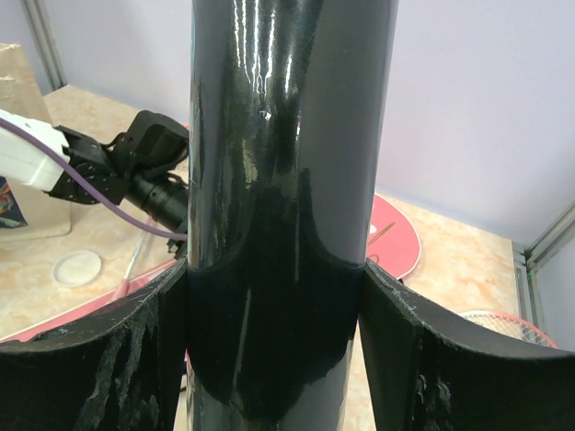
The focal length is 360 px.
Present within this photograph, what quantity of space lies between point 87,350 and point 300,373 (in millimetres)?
69

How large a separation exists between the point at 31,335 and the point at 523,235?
853 millimetres

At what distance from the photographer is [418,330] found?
0.080m

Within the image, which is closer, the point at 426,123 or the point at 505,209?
the point at 426,123

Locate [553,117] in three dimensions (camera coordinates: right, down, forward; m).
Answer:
(0.430, -0.159, 0.579)

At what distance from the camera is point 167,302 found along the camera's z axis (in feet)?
0.337

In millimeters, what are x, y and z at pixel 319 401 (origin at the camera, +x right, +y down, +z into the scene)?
(11, 62, 119)

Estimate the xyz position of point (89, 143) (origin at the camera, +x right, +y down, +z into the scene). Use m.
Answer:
(-0.227, -0.082, 0.410)

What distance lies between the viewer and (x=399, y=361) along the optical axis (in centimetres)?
9.1

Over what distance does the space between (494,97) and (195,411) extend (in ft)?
2.147

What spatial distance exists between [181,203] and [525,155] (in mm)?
587

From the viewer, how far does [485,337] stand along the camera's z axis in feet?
0.240

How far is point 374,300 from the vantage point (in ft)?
0.375

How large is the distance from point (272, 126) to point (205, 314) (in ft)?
0.204

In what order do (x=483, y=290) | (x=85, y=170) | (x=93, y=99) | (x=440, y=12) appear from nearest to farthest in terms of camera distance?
(x=85, y=170) → (x=440, y=12) → (x=483, y=290) → (x=93, y=99)

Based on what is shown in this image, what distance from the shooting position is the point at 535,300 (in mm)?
648

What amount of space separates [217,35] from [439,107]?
24.77 inches

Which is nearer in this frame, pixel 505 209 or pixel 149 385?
pixel 149 385

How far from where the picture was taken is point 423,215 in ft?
2.423

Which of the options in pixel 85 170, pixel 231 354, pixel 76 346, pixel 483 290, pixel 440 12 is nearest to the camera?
pixel 76 346

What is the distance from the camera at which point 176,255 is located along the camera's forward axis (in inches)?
17.92

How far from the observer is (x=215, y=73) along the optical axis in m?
0.094

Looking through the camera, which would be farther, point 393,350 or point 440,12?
point 440,12
